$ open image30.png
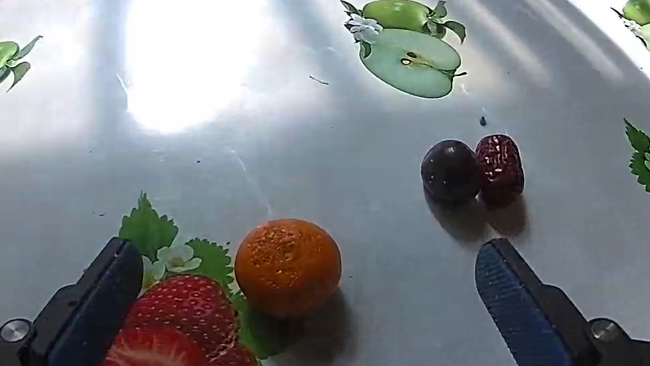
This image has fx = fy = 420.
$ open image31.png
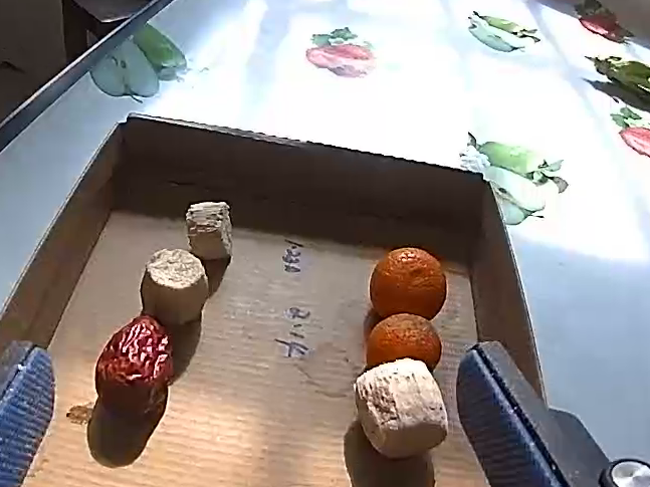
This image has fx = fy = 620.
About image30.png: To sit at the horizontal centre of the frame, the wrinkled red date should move left.
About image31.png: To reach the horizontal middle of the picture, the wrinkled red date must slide right.
